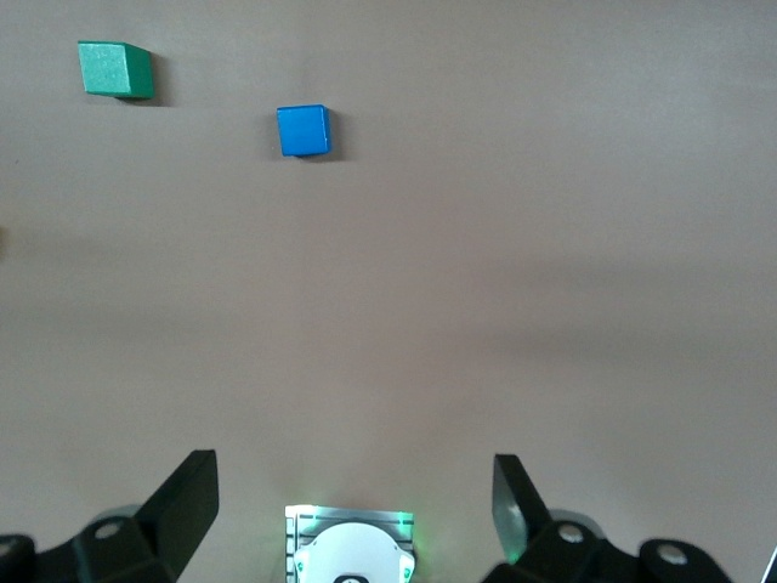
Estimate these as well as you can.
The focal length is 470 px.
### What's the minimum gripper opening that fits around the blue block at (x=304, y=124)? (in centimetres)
5.4 centimetres.

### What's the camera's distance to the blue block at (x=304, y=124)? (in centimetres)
50.1 centimetres.

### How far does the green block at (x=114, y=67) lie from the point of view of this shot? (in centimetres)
48.1 centimetres.

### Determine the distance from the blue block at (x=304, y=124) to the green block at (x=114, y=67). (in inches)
7.9 inches.

